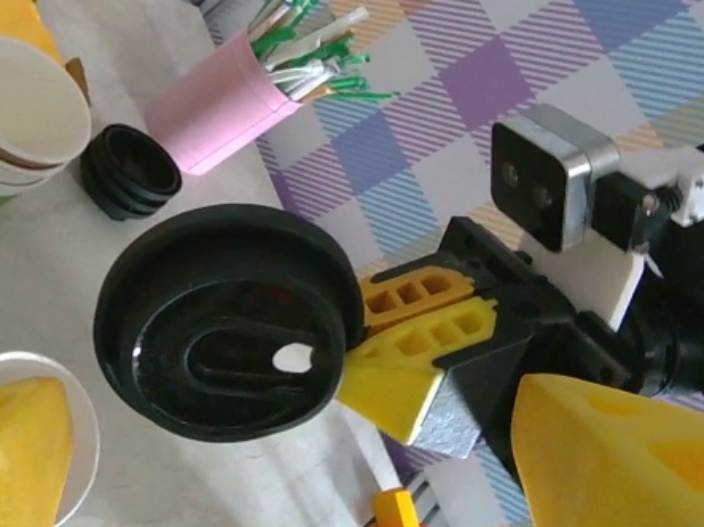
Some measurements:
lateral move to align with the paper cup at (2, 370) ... Left 0.148 metres.
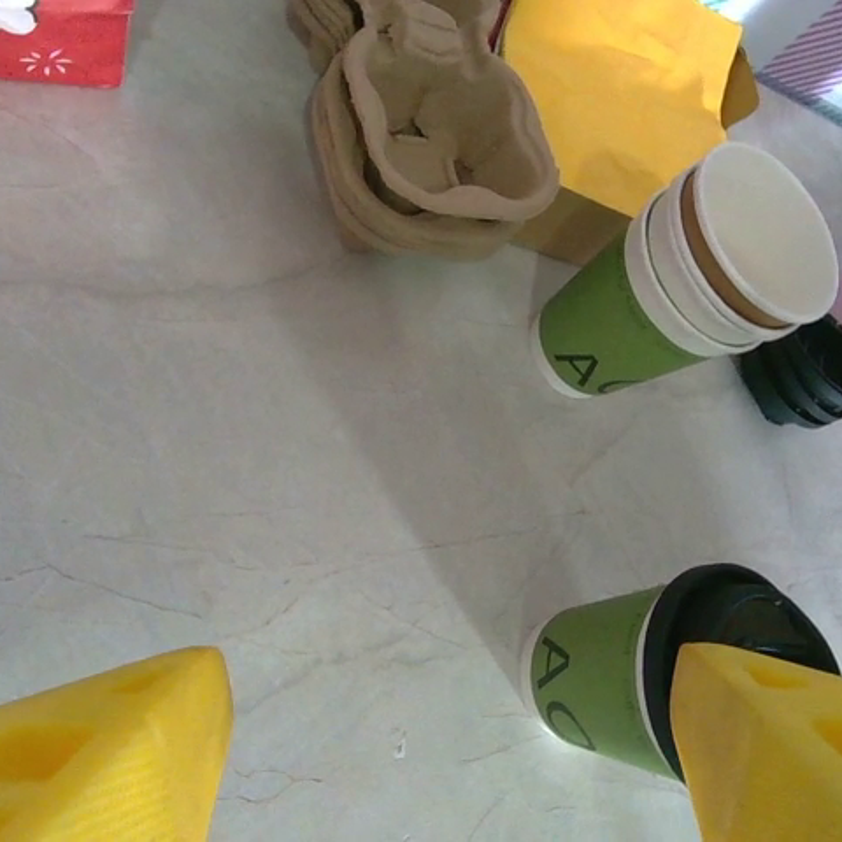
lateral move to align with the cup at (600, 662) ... Right 0.063 metres.
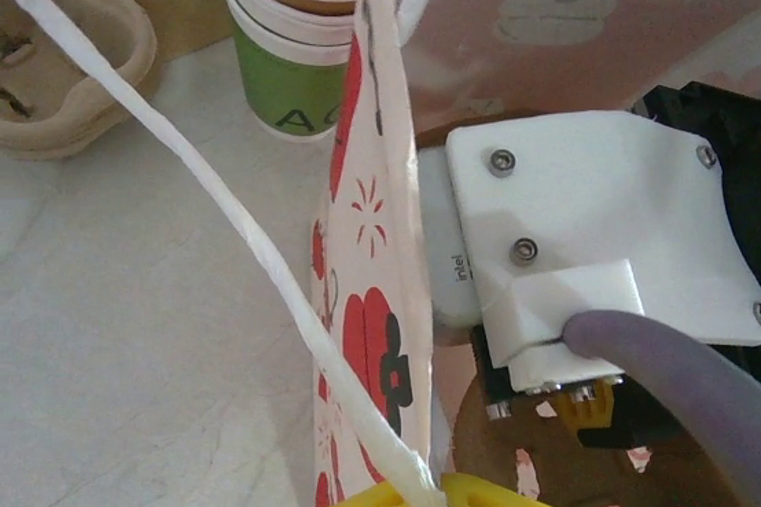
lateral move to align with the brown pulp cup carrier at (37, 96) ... Left 0.220 metres.
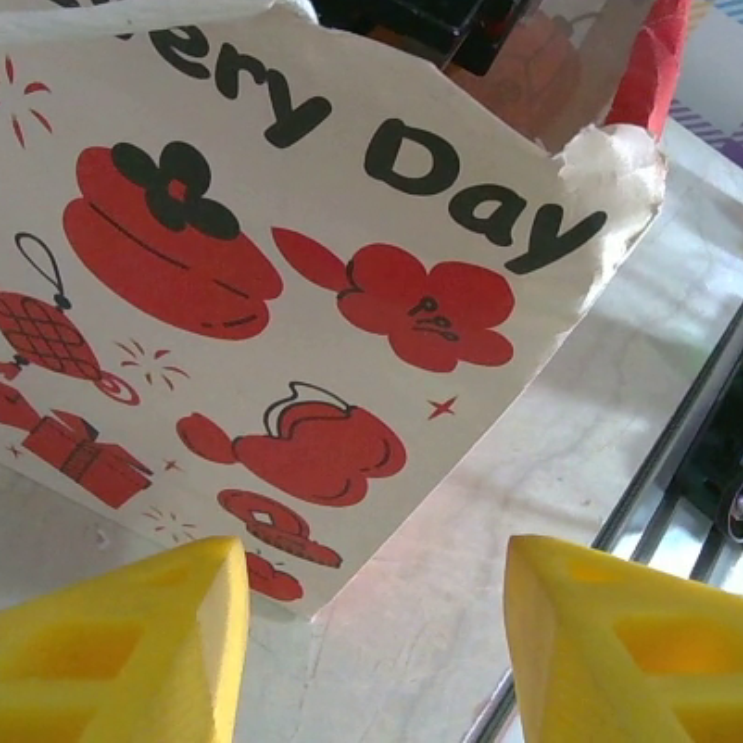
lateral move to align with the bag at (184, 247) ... Left 0.042 metres.
